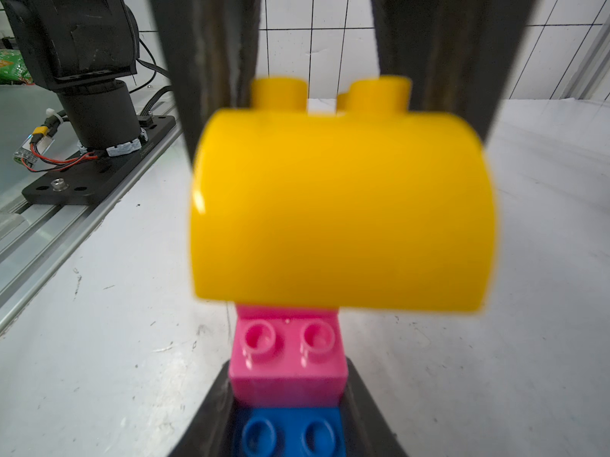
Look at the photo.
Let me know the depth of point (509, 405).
12.0 cm.
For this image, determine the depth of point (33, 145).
23.1 cm.
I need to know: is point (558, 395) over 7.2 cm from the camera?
Yes.
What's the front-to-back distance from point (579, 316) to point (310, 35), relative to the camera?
33.5 cm.
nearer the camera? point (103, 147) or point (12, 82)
Point (103, 147).
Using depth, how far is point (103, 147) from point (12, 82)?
51.3 cm.
